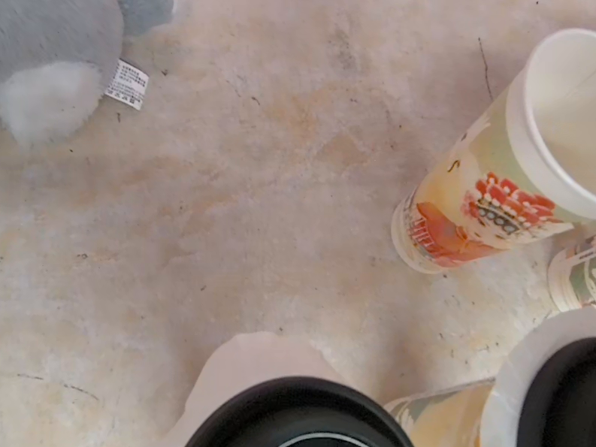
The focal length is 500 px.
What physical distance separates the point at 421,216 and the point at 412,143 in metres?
0.100

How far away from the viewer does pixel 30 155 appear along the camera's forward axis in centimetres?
33.1

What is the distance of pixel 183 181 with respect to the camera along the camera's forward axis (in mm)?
355

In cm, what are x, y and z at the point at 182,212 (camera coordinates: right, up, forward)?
(-7.9, 0.6, 34.8)

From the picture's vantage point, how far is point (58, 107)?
12.19 inches

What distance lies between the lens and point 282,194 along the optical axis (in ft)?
1.225

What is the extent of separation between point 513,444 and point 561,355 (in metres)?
0.037

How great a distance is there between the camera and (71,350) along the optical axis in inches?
11.89

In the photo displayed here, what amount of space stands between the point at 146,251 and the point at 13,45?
0.131m

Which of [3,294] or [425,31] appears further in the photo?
[425,31]

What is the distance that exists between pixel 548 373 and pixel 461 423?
5.4cm

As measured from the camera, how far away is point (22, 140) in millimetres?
321

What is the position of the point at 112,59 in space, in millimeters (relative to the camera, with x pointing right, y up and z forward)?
(-119, 98, 331)

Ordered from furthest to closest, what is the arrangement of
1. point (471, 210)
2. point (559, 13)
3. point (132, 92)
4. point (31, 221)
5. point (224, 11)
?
point (559, 13)
point (224, 11)
point (132, 92)
point (31, 221)
point (471, 210)

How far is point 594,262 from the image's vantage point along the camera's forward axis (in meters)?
0.369

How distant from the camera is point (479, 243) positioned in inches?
12.09

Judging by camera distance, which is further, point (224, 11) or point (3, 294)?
point (224, 11)

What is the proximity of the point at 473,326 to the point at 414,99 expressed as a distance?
0.595 feet

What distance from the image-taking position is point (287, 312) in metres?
0.346

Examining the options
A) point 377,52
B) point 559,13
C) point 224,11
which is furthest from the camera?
point 559,13

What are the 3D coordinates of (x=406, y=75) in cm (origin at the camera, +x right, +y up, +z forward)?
(9.2, 11.6, 43.9)

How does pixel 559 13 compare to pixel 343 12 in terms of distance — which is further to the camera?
pixel 559 13

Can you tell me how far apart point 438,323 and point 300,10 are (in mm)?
261
